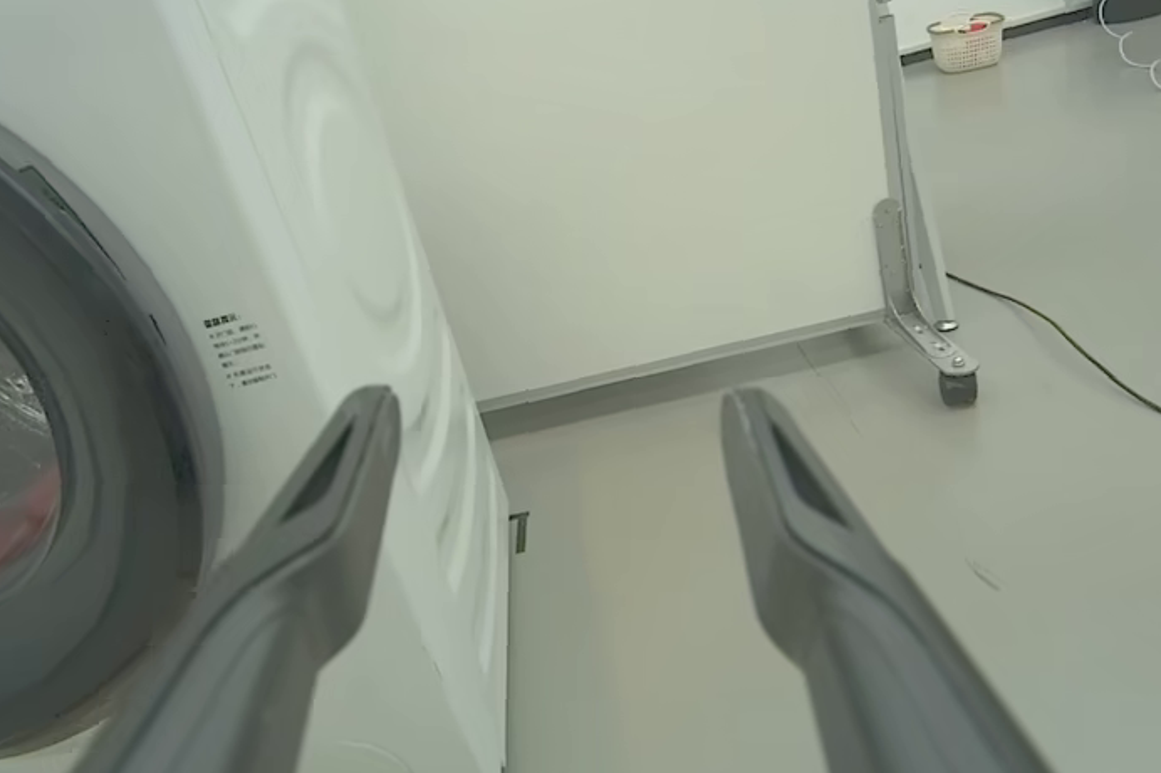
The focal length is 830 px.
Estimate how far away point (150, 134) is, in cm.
41.8
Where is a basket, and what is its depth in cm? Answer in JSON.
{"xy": [965, 32], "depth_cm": 217.2}
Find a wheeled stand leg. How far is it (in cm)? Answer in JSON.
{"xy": [957, 364], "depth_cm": 90.4}
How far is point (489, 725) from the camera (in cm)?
62.7
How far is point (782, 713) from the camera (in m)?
0.638
